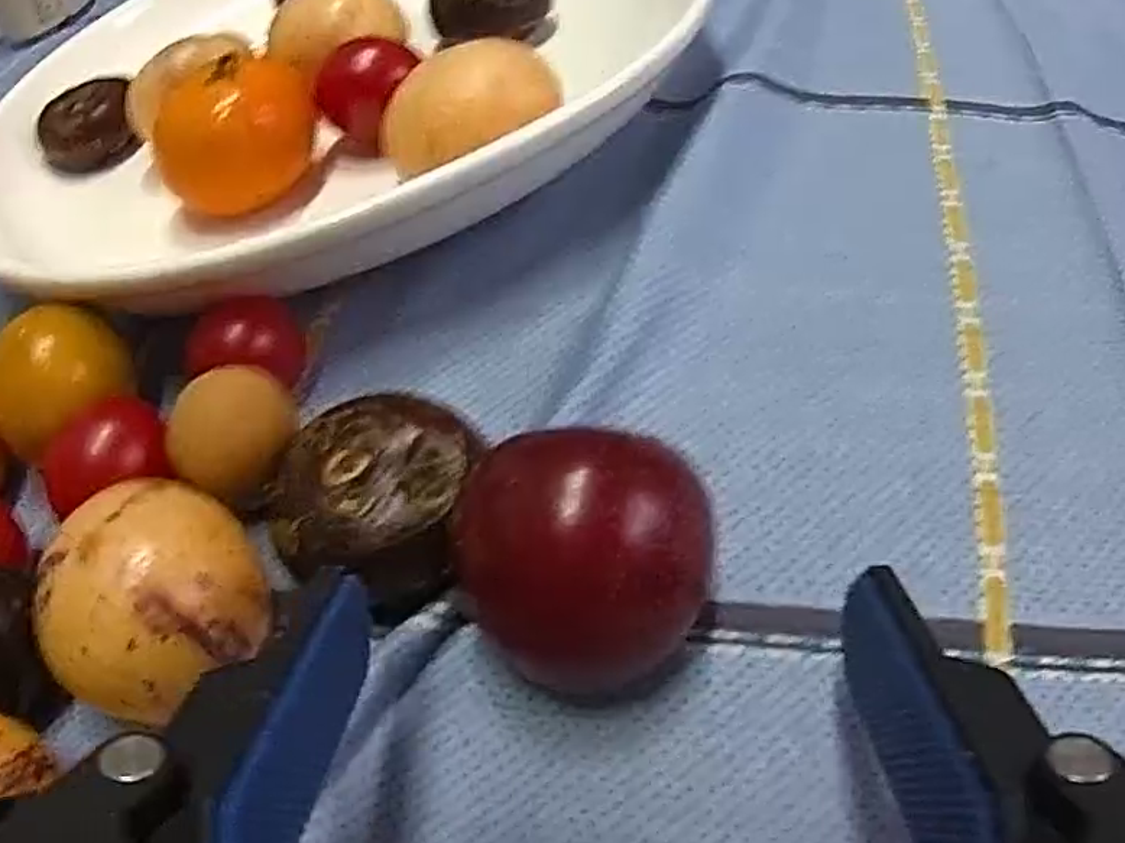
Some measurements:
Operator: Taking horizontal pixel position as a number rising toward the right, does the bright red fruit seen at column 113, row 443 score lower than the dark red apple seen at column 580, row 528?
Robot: yes
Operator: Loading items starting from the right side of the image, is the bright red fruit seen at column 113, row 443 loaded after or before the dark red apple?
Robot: after
